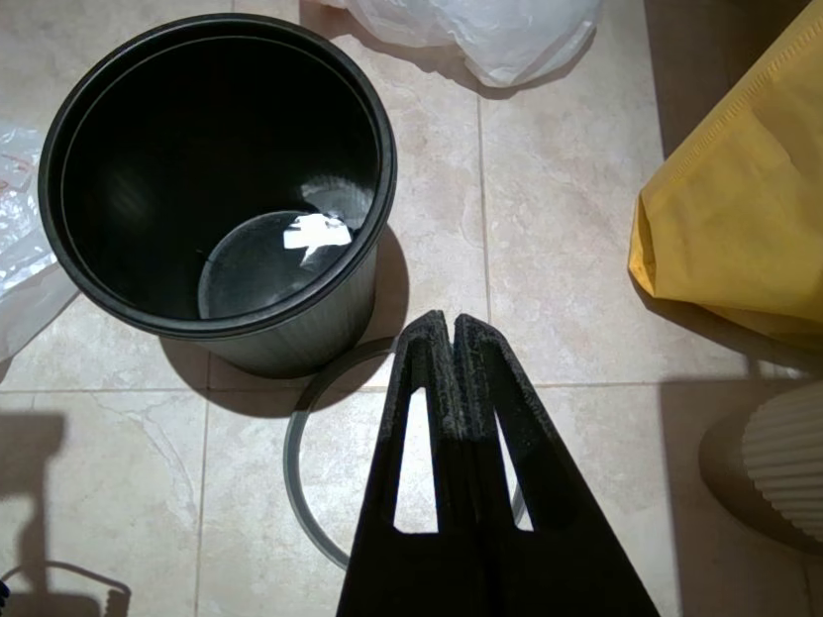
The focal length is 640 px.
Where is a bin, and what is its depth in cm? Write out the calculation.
Location: (92, 119)
Edge pixels: (56, 113), (379, 240)
Apparent size = √((379 − 56)² + (240 − 113)²) = 347 px
Actual size ≈ 26.2 cm
Distance = focal length × actual size ÷ apparent size = 640 × 26.2 ÷ 347 = 48.3 cm
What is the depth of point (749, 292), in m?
0.56
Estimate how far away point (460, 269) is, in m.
0.71
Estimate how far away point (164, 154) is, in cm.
56.6
